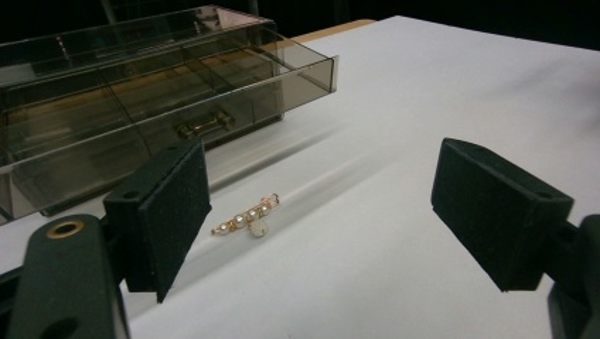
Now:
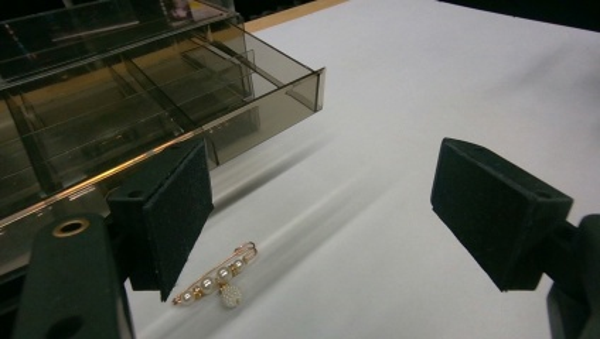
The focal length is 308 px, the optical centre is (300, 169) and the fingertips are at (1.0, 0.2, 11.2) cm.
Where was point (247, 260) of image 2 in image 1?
[271, 207]
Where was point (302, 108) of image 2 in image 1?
[318, 89]
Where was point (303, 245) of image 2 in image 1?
[317, 198]
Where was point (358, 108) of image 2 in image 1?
[369, 105]
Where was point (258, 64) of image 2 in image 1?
[286, 59]
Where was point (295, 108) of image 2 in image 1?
[312, 89]
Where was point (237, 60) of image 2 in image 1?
[269, 58]
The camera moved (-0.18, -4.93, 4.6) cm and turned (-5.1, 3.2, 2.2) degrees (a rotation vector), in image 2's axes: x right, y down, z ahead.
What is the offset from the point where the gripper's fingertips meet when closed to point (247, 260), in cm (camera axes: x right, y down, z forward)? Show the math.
In image 1: (271, 207)
Lens distortion: small
Without the rotation = (271, 207) rotated by (5.1, -3.2, -2.2) degrees = (255, 181)
Parallax in y = 181 - 260 = -79 px
Pixels from centre = 181 - 169 = 12 px
Depth = (focal length × move down - pixels from centre × move ahead) / parallax = (308 × (-4.93) - 12 × 4.6) / (-79) = (-1518.44 - 55.2) / (-79) = -1573.64 / (-79) = 19.9 cm
Right of the camera = (x - centre x) × depth / focal length = (247 - 300) × 19.9 / 308 = -3.4 cm
Down from the camera = (y - centre y) × depth / focal length = (260 - 169) × 19.9 / 308 = 5.9 cm
From the fingertips = (right, down, depth) - fingertips = (-3.4, 5.9, 19.9) - (1.0, 0.2, 11.2) = (-4.4, 5.7, 8.7) cm
Would closing now pinch that exact spot? no
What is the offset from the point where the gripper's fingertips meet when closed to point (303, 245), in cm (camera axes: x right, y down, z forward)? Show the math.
In image 1: (317, 198)
Lens distortion: small
Without the rotation = (317, 198) rotated by (5.1, -3.2, -2.2) degrees = (300, 170)
Parallax in y = 170 - 245 = -75 px
Pixels from centre = 170 - 169 = 1 px
Depth = (focal length × move down - pixels from centre × move ahead) / parallax = (308 × (-4.93) - 1 × 4.6) / (-75) = (-1518.44 - 4.6) / (-75) = -1523.04 / (-75) = 20.3 cm
Right of the camera = (x - centre x) × depth / focal length = (303 - 300) × 20.3 / 308 = 0.2 cm
Down from the camera = (y - centre y) × depth / focal length = (245 - 169) × 20.3 / 308 = 5.0 cm
From the fingertips = (right, down, depth) - fingertips = (0.2, 5.0, 20.3) - (1.0, 0.2, 11.2) = (-0.8, 4.8, 9.1) cm
Would closing now pinch that exact spot? no
